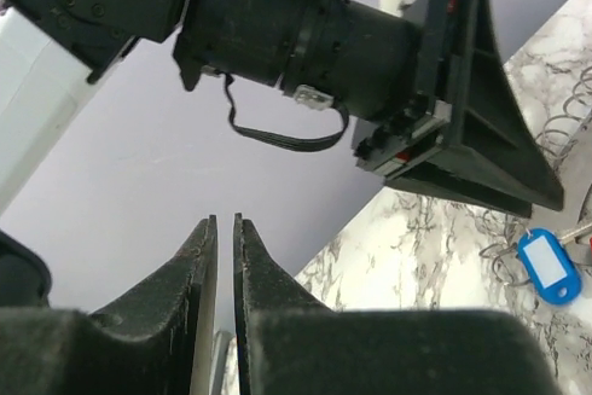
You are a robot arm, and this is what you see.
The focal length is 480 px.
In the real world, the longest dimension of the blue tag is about 0.05m.
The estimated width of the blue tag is 0.02m.
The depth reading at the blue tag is 0.26m.
